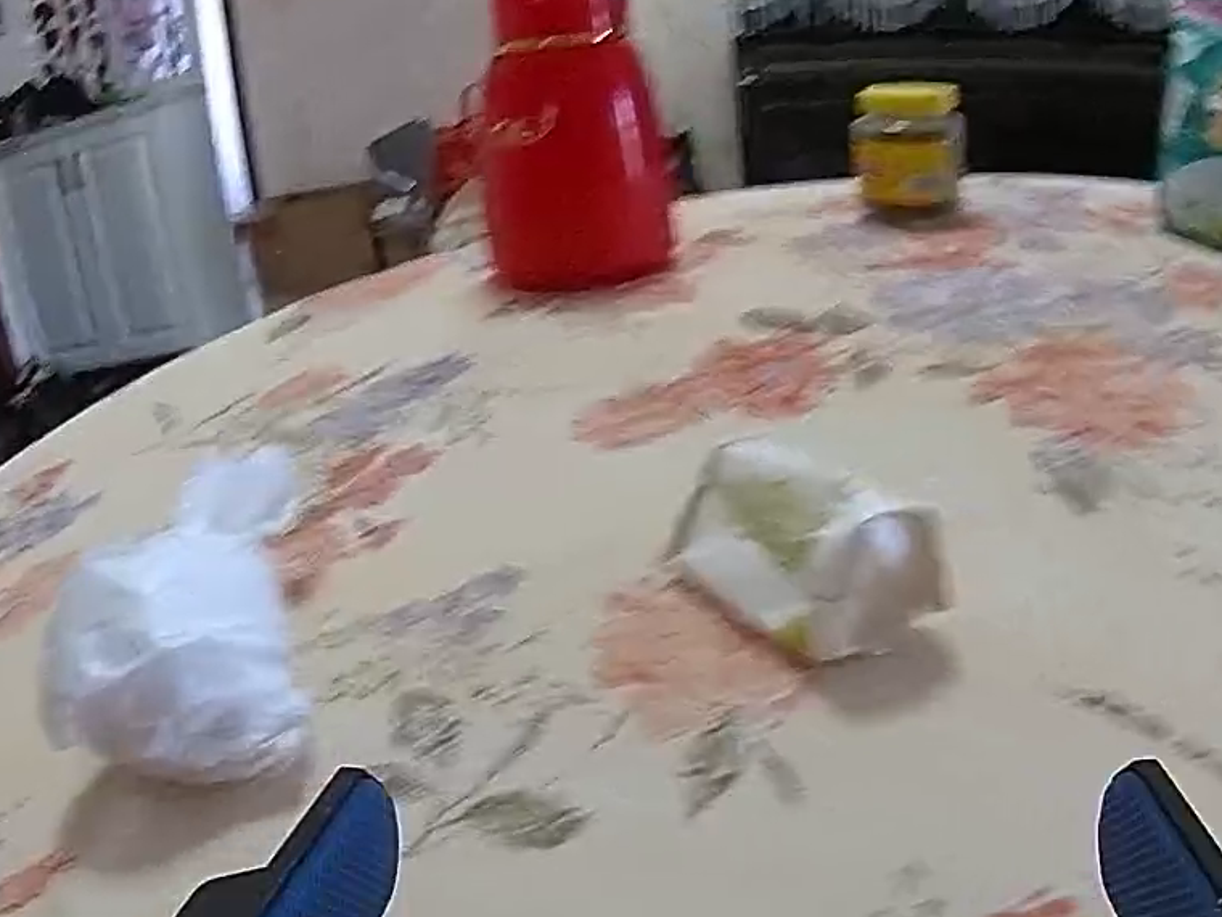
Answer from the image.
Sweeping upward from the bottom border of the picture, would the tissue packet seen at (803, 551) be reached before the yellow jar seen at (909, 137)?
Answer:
yes
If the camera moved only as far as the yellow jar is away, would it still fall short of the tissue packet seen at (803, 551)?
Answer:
no
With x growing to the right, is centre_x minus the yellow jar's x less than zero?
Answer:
yes
